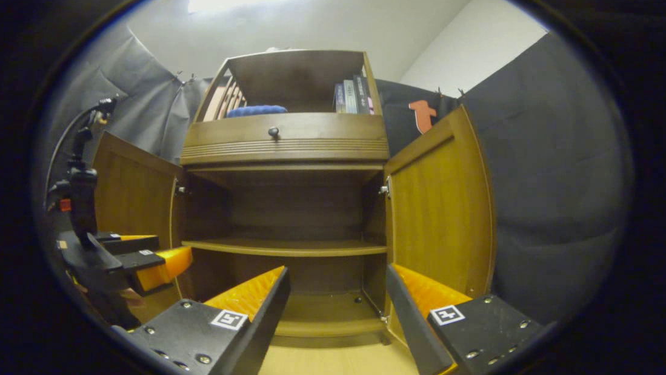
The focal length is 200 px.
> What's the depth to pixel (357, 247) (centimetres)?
Roughly 45.5 centimetres from the viewpoint.
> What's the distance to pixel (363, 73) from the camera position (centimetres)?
That's 68.2 centimetres.
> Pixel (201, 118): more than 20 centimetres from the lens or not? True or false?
true
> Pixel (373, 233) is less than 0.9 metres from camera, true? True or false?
true
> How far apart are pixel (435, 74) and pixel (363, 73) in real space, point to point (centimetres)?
Just about 141.7 centimetres.
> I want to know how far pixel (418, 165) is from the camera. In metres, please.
I'd say 0.313 metres.
